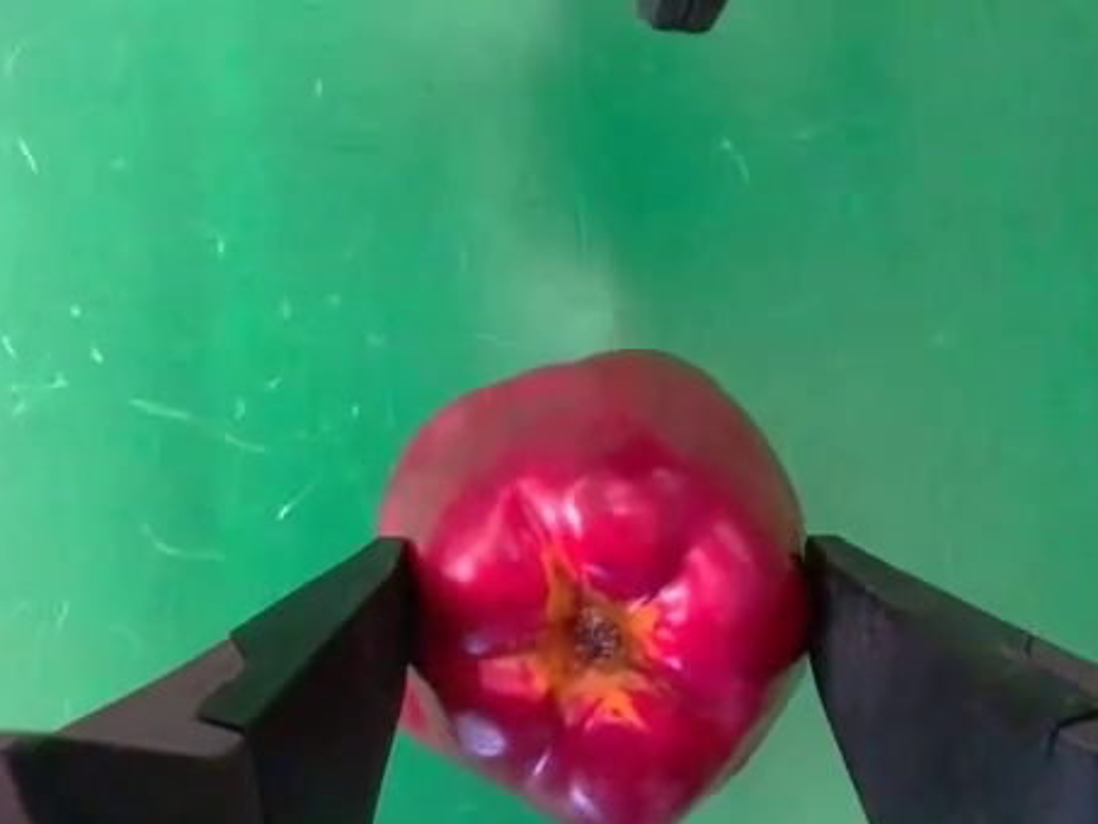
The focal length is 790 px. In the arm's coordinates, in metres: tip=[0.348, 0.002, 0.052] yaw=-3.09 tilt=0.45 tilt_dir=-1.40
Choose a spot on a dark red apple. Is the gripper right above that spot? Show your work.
Dark red apple: pixel (597, 594)
Spot straight below the gripper: (613, 580)
Offset right in the picture ≈ -0.003 m
Offset up in the picture ≈ -0.001 m
Picture right, in the arm's axes = (cos(yaw), sin(yaw)) = (cos(-3.09), sin(-3.09)) = (-0.999, -0.052)
Picture up, in the arm's axes = (-sin(yaw), cos(yaw)) = (0.052, -0.999)
Move = offset right × picture right + offset up × picture up = -0.003 × (-0.999, -0.052) + (-0.001) × (0.052, -0.999) = (0.003, 0.001) m
Target = tip + move = (0.348, 0.002) + (0.003, 0.001) = (0.351, 0.003) m
Length of the move = √(0.003² + 0.001²) = 0.003 m
Lined up (within 0.02 m)? 0.003 < 0.02, so yes
